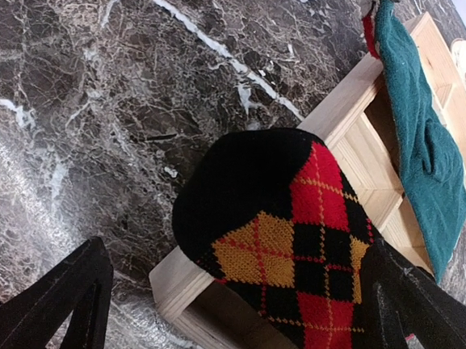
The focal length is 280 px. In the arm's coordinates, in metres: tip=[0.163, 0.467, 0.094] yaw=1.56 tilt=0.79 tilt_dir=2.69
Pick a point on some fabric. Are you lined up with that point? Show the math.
Fabric: at (270, 219)
Where the gripper would land, going straight down: (212, 243)
Error right in the picture ≈ 0.024 m
Error up in the picture ≈ 0.008 m
Picture right, in the arm's axes = (cos(yaw), sin(yaw)) = (cos(1.56), sin(1.56)) = (0.011, 1.000)
Picture up, in the arm's axes = (-sin(yaw), cos(yaw)) = (-1.000, 0.011)
Move = error right × picture right + error up × picture up = 0.024 × (0.011, 1.000) + 0.008 × (-1.000, 0.011) = (-0.008, 0.024) m
New position = tip + move = (0.163, 0.467) + (-0.008, 0.024) = (0.155, 0.491) m
Length of the move = √((-0.008)² + 0.024²) = 0.025 m
Lined up (within 0.02 m)? 0.025 ≥ 0.02, so no
